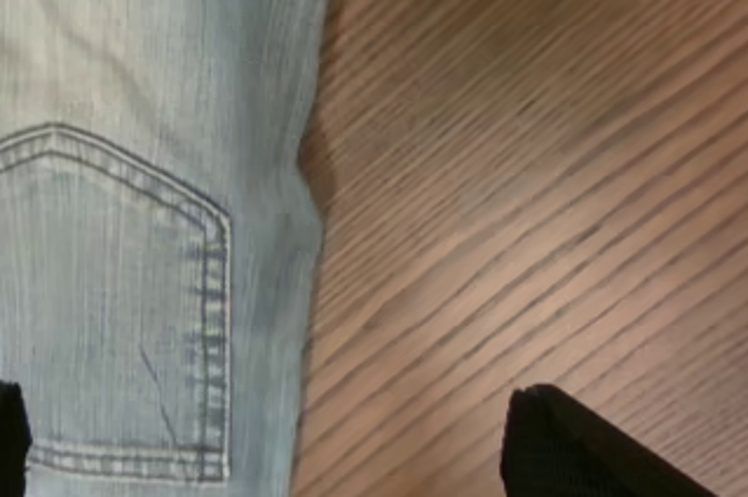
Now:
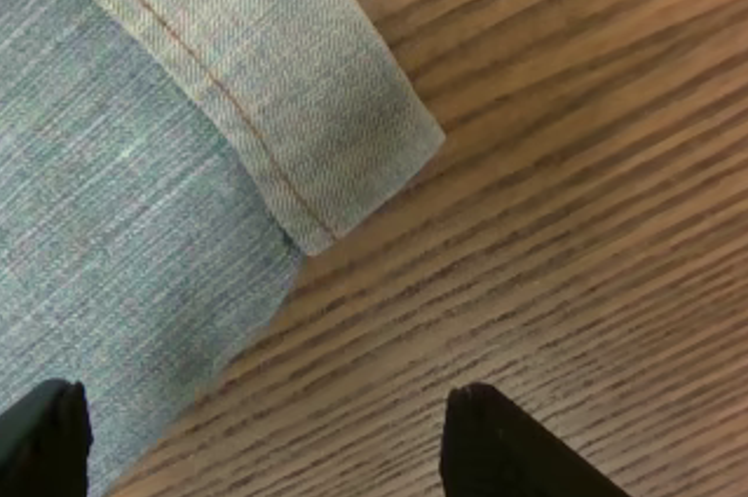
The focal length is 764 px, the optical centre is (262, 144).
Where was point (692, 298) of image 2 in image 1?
[383, 127]
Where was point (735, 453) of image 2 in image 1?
[433, 210]
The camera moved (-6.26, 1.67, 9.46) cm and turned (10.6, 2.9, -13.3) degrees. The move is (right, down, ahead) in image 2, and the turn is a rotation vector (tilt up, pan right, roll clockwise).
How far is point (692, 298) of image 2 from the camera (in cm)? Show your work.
Same point in image 1: (383, 127)
Lens distortion: small
Without the rotation = (383, 127) rotated by (-10.6, -2.9, 13.3) degrees = (330, 292)
Shift in x = 330 - 692 = -362 px
Pixels from centre = 330 - 262 = 68 px
Depth = (focal length * move right - pixels from centre * move ahead) / shift = (764 * (-6.26) - 68 * 9.46) / (-362) = (-4782.64 - 643.28) / (-362) = -5425.92 / (-362) = 15.0 cm
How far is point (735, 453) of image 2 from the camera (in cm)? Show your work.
Same point in image 1: (433, 210)
Lens distortion: small
Without the rotation = (433, 210) rotated by (-10.6, -2.9, 13.3) degrees = (362, 389)
Shift in x = 362 - 735 = -373 px
Pixels from centre = 362 - 262 = 100 px
Depth = (focal length * move right - pixels from centre * move ahead) / shift = (764 * (-6.26) - 100 * 9.46) / (-373) = (-4782.64 - 946) / (-373) = -5728.64 / (-373) = 15.4 cm
